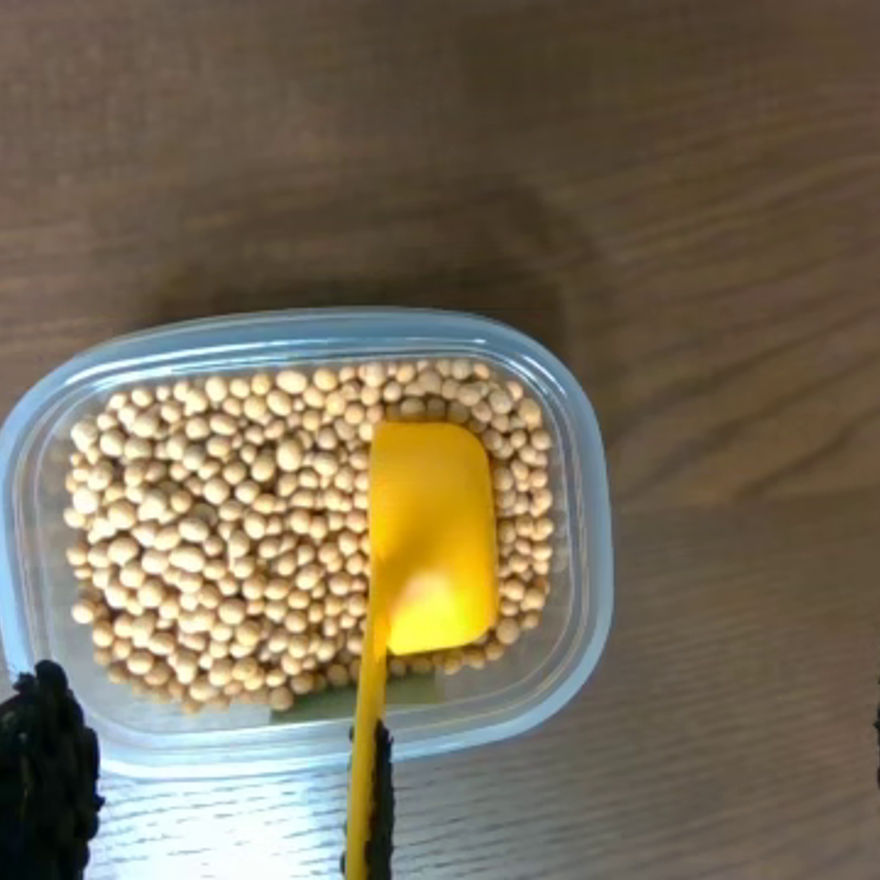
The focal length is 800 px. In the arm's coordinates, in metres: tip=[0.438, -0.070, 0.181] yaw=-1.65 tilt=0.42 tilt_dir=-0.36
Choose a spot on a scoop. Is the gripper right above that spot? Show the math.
Scoop: at (429, 497)
Spot straight below the gripper: (404, 559)
Gap right in the picture ≈ 0.006 m
Gap up in the picture ≈ 0.016 m
Picture right, in the arm's axes = (cos(yaw), sin(yaw)) = (cos(-1.65), sin(-1.65)) = (-0.079, -0.997)
Picture up, in the arm's axes = (-sin(yaw), cos(yaw)) = (0.997, -0.079)
Move = gap right · picture right + gap up · picture up = 0.006 · (-0.079, -0.997) + 0.016 · (0.997, -0.079) = (0.015, -0.007) m
Goal = tip + move = (0.438, -0.070) + (0.015, -0.007) = (0.453, -0.077) m
Length of the move = √(0.015² + (-0.007)²) = 0.017 m
Lined up (within 0.02 m)? 0.017 < 0.02, so yes
